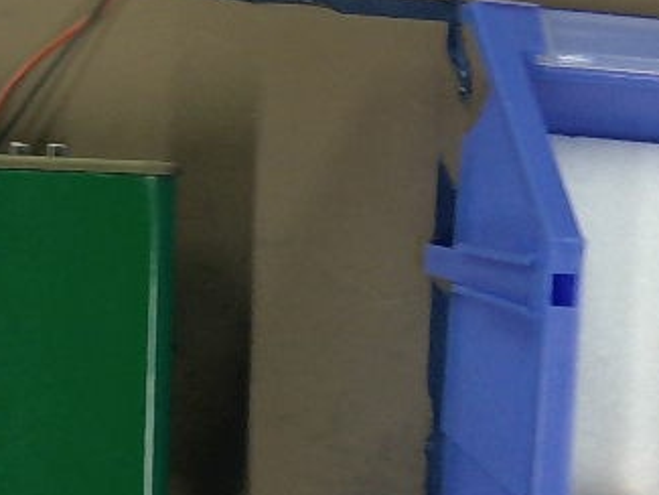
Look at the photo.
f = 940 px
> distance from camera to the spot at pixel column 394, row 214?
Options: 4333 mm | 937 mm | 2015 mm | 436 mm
436 mm
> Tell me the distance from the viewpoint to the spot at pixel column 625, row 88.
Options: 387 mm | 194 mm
387 mm
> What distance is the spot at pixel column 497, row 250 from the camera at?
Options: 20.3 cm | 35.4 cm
35.4 cm
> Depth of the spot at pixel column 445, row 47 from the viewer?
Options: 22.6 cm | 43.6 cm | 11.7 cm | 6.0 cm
43.6 cm
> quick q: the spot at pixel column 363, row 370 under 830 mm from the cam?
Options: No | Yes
Yes
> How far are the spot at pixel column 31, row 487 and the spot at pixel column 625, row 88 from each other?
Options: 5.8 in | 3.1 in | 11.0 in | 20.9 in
11.0 in
